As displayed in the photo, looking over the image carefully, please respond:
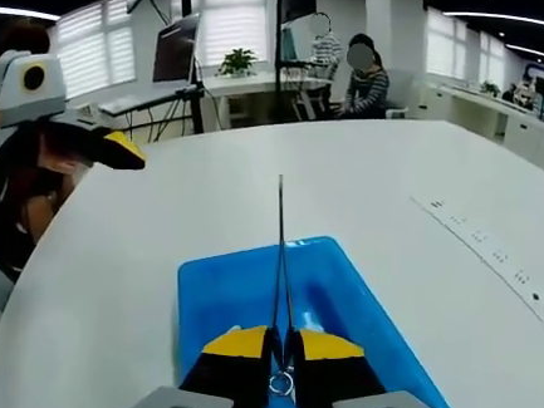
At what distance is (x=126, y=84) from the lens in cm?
353.8

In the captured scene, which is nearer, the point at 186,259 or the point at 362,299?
the point at 362,299

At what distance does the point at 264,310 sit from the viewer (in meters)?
0.203

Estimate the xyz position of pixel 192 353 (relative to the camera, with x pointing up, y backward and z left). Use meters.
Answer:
(-0.083, -0.128, 0.045)

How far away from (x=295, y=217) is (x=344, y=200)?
0.264 feet

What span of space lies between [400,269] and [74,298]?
336 millimetres

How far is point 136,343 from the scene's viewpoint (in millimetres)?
173

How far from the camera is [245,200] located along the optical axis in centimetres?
36.3

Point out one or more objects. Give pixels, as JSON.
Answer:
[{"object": "tiny ring", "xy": [282, 381]}]

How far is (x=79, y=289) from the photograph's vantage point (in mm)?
218

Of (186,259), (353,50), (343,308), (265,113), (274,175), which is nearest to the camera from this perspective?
(343,308)

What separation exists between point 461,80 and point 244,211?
5987 mm

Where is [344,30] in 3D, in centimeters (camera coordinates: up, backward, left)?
(298.6, -372.4, -120.5)

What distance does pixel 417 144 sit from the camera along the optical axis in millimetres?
569

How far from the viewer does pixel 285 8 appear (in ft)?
4.971

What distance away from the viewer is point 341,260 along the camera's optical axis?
186 millimetres

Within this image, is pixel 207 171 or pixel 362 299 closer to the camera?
pixel 362 299

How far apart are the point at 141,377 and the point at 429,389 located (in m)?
0.188
